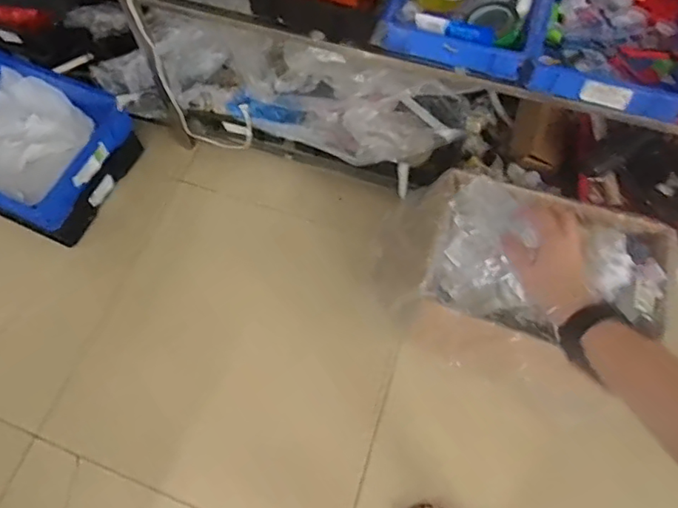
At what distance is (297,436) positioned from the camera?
4.521 ft

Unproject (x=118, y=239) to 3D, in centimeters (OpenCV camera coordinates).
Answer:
(-70.1, -5.4, 167.4)

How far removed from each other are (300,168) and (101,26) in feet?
2.509

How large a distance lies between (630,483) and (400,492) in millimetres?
483

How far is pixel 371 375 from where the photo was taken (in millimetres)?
1409

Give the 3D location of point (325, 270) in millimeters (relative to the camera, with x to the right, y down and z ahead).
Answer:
(-39, 33, 1391)

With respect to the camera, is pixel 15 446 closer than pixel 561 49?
No

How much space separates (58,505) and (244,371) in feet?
1.638

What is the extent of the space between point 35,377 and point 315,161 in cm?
90.8

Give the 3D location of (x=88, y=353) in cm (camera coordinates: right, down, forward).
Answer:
(-63.5, 24.2, 137.2)

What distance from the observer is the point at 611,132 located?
1.383 meters

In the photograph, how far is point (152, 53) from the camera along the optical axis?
4.118 ft

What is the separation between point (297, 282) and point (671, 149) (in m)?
0.968

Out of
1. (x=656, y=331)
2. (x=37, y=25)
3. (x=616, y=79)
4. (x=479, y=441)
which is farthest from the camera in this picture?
(x=37, y=25)

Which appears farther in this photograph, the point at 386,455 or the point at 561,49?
the point at 386,455

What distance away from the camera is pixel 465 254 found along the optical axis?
1.237 metres

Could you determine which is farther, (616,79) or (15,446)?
(15,446)

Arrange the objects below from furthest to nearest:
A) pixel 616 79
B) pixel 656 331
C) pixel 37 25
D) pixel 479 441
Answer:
pixel 37 25
pixel 479 441
pixel 656 331
pixel 616 79

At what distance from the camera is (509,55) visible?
95.2cm

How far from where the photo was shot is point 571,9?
1046mm

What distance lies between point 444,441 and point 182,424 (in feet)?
2.042

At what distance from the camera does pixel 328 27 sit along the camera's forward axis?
1.041 metres

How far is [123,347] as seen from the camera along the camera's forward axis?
136.7 centimetres
